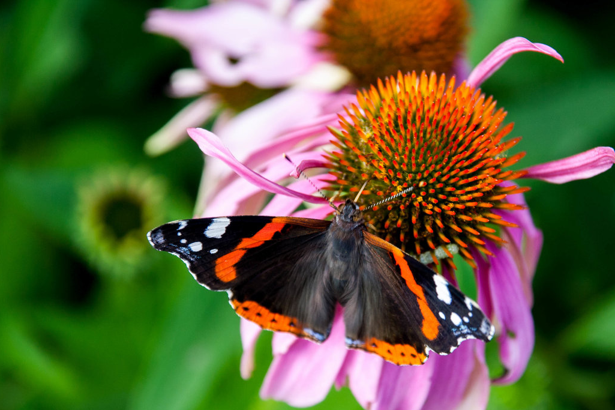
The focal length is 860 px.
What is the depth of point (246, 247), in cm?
13.3
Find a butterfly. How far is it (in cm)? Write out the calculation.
Position in the image: (324, 280)
Endpoints: (151, 230), (491, 331)
Size in the image = √((491 - 151)² + (331 - 230)²) = 355 px
Real size ≈ 5.4 cm
Distance from the camera = focal length × real size / size in the image = 860 × 5.4 / 355 = 13.1 cm
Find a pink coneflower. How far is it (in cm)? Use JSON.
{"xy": [419, 226], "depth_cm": 13.9}
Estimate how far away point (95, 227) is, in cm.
20.1
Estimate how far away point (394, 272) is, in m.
0.131
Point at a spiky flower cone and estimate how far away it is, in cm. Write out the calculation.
Position in the image: (428, 162)
Endpoints: (357, 98), (501, 241)
Size in the image = √((501 - 357)² + (241 - 98)²) = 203 px
Real size ≈ 3.3 cm
Distance from the camera = focal length × real size / size in the image = 860 × 3.3 / 203 = 14.0 cm
